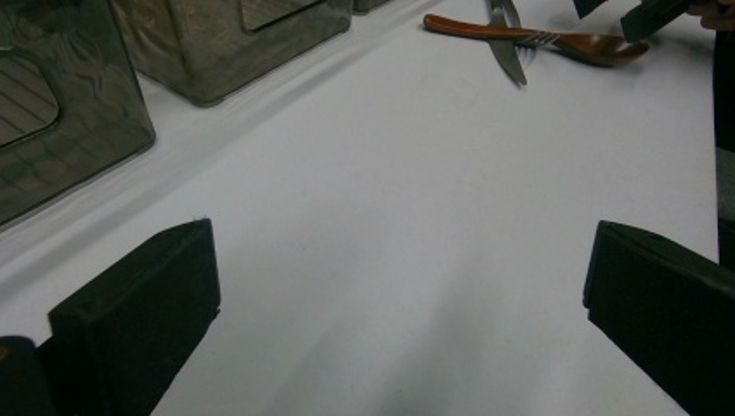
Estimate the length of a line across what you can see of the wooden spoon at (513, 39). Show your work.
Actual size: about 16.8 cm
Edge pixels: (431, 30), (641, 54)
Size in pixels = sqrt((641 - 431)^2 + (54 - 30)^2) = 211 px
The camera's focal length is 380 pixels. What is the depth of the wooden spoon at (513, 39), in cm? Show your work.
Depth = focal length * actual size / size in pixels = 380 * 16.8 / 211 = 30.3 cm
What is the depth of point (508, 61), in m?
0.289
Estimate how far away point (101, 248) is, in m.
0.149
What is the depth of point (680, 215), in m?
0.200
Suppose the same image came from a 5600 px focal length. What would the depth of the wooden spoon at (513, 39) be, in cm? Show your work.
Depth = focal length * actual size / size in pixels = 5600 * 16.8 / 211 = 445.9 cm
